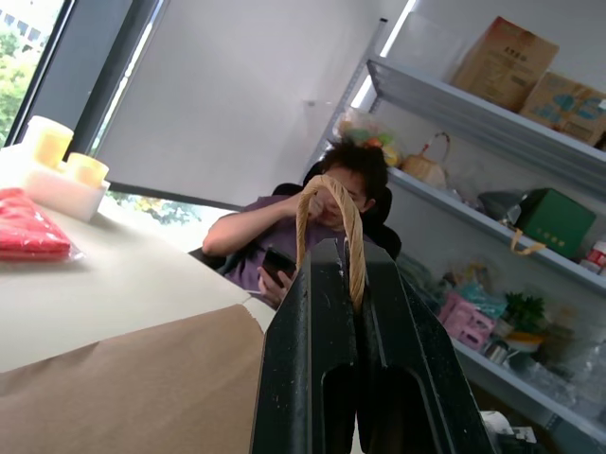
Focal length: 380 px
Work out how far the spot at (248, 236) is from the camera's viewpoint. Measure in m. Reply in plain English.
Measured from the camera, the spot at (248, 236) is 1.063 metres away.

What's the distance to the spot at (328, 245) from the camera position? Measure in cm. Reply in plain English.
Measured from the camera, the spot at (328, 245) is 8.4 centimetres away.

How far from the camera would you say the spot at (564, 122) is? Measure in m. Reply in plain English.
The spot at (564, 122) lies at roughly 1.260 metres from the camera.

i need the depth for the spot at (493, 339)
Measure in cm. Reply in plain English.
The camera sees the spot at (493, 339) at a depth of 143.6 centimetres.

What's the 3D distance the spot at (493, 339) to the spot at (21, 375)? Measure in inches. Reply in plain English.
The distance of the spot at (493, 339) from the spot at (21, 375) is about 60.4 inches.

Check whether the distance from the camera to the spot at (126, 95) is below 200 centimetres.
Yes.

